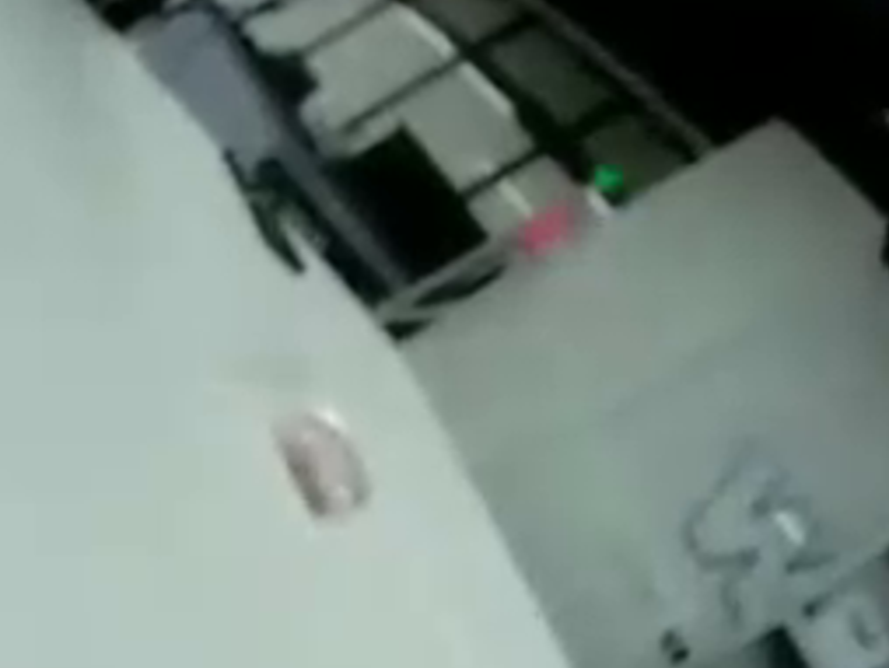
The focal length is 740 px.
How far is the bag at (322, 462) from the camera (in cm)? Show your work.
Physical size: about 7.1 cm
Opposite edges: (298, 413), (348, 513)
Size in the image = sqrt((348 - 298)^2 + (513 - 413)^2) = 112 px
Distance = focal length * physical size / size in the image = 740 * 7.1 / 112 = 46.9 cm
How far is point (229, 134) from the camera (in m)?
2.258
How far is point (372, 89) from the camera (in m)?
4.357
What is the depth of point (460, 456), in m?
2.875
